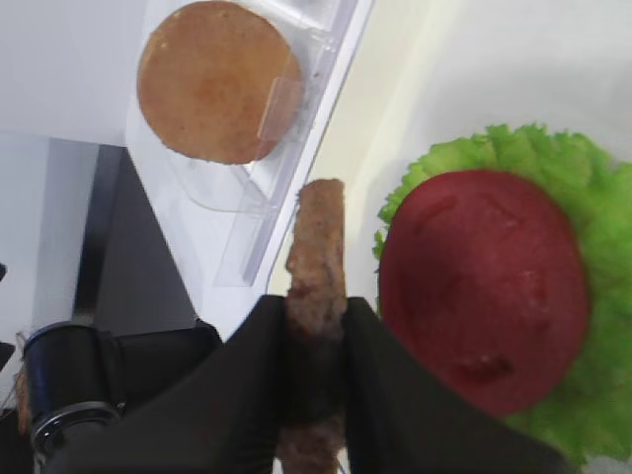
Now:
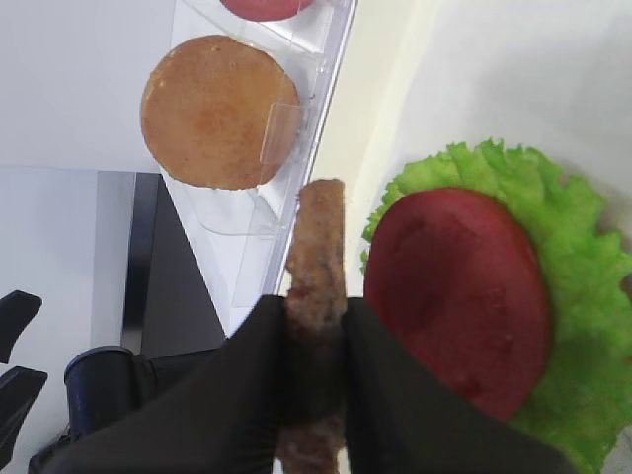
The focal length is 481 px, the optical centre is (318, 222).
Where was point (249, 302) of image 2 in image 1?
[229, 282]
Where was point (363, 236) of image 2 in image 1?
[379, 216]
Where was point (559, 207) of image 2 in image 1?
[605, 193]
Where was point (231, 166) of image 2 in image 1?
[227, 139]
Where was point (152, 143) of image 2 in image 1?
[147, 108]
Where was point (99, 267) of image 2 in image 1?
[46, 243]
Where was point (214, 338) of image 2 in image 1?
[182, 319]
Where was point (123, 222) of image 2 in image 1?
[80, 197]
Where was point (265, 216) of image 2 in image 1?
[255, 194]
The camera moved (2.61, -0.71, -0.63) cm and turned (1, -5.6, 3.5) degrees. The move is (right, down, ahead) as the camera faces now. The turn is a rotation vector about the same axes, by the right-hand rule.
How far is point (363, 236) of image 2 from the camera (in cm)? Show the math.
In image 1: (379, 216)
Lens distortion: small
Corrected for the turn = (379, 216) rotated by (-1, 5.6, -3.5) degrees = (427, 219)
Disparity in x = 427 - 363 = 64 px
Pixels from centre = 427 - 318 = 109 px
Depth = (focal length × move right - pixels from centre × move ahead) / disparity = (481 × 2.61 - 109 × (-0.63)) / 64 = (1255.41 - (-68.67)) / 64 = 1324.08 / 64 = 20.7 cm
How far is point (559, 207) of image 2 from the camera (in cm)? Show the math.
In image 1: (605, 193)
Lens distortion: small
Corrected for the turn = (605, 193) rotated by (-1, 5.6, -3.5) degrees = (670, 180)
Disparity in x = 670 - 559 = 111 px
Pixels from centre = 670 - 318 = 352 px
Depth = (focal length × move right - pixels from centre × move ahead) / disparity = (481 × 2.61 - 352 × (-0.63)) / 111 = (1255.41 - (-221.76)) / 111 = 1477.17 / 111 = 13.3 cm
